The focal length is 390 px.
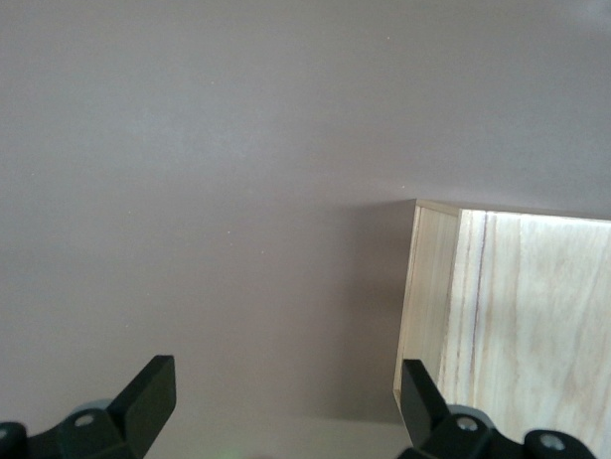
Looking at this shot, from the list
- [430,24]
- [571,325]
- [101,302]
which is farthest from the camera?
[101,302]

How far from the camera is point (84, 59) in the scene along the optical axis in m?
0.62

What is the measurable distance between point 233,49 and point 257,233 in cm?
29.7

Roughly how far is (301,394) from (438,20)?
666 mm

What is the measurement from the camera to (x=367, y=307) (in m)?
0.66

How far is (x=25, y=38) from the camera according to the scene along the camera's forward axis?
2.037 feet

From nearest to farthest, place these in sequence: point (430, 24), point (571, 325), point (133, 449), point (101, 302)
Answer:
point (133, 449) < point (571, 325) < point (430, 24) < point (101, 302)

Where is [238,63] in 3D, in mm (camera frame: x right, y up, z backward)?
(-105, 264, -616)

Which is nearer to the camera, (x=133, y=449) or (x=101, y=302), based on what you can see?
(x=133, y=449)

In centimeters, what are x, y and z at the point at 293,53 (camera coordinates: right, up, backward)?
(-1.9, 27.9, -61.2)

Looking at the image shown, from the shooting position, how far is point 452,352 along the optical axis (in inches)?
17.60

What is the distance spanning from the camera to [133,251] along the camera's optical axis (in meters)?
0.66

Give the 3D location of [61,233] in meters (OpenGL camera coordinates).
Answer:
(-0.417, -0.008, -0.660)

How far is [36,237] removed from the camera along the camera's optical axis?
2.172 ft

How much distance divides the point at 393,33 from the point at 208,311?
0.55 m

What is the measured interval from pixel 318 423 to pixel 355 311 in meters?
0.22

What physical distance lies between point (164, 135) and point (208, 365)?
0.40 metres

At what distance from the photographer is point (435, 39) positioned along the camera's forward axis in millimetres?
603

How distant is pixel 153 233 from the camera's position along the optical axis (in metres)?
0.66

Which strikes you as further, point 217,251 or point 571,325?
point 217,251

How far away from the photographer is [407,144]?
24.59 inches

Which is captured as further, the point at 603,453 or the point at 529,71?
the point at 529,71

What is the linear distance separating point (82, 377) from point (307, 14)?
731 millimetres
